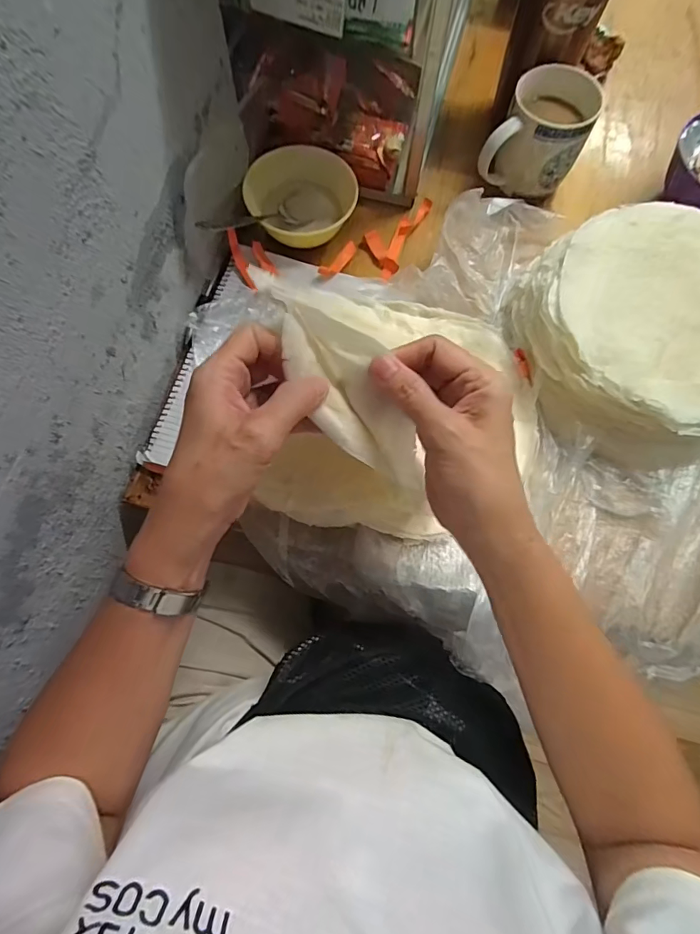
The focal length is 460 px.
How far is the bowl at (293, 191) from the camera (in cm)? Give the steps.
Endpoints: (242, 196), (358, 196)
Actual span ≈ 12.4 cm
Span in the image = 358 − 242 = 116 px
Distance = focal length × actual span / span in the image = 460 × 12.4 / 116 = 49.2 cm
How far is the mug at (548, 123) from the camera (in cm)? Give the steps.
Endpoints: (578, 67), (508, 196)
Actual span ≈ 15.7 cm
Span in the image = √((578 − 508)² + (196 − 67)²) = 147 px
Distance = focal length × actual span / span in the image = 460 × 15.7 / 147 = 49.1 cm
